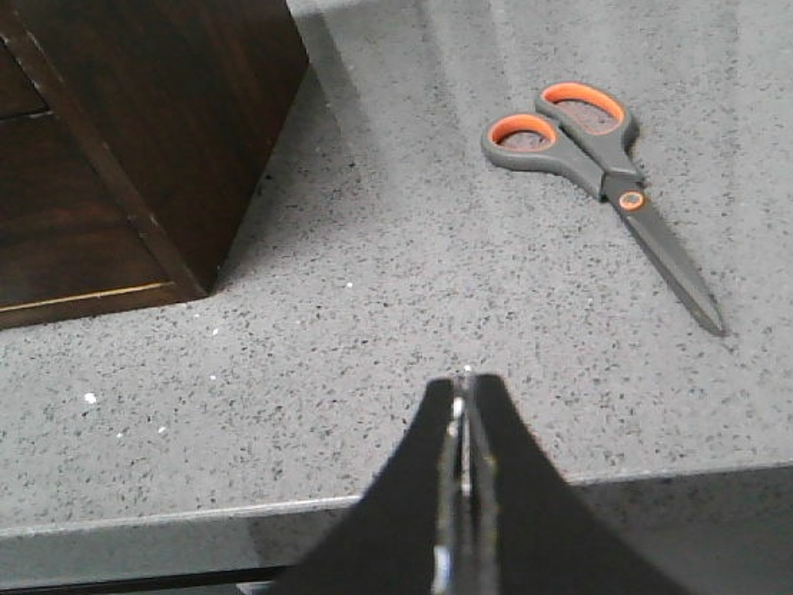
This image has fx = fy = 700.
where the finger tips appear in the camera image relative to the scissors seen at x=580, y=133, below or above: below
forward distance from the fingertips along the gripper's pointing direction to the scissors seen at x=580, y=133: 0.27 meters
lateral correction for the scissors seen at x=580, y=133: right 0.07 meters
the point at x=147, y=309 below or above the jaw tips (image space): above
